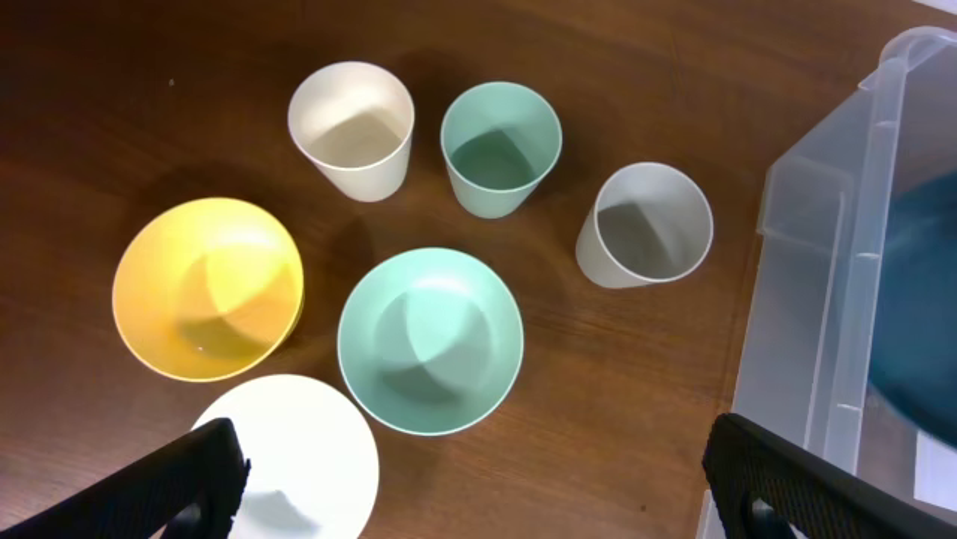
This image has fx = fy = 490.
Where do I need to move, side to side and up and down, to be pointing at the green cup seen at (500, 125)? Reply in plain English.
15 millimetres right and 11 millimetres up should do it.
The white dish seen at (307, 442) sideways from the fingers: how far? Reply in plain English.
I'd say 118 millimetres left.
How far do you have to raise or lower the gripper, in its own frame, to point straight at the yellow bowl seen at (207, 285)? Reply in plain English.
The TCP, moving up or down in the gripper frame to center on the yellow bowl seen at (207, 285), needs to go 94 millimetres down.
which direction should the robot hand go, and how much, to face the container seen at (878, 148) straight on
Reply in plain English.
Move 223 millimetres right and 15 millimetres up.
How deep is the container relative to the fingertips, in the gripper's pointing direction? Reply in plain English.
Roughly 201 millimetres ahead of the tips.
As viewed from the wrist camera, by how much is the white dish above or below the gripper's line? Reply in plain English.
Should be 180 millimetres down.
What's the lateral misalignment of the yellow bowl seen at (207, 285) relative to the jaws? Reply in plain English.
That's 201 millimetres left.
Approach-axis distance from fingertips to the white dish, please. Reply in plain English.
About 175 millimetres, forward only.
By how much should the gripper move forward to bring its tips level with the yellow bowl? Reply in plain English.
About 243 millimetres.
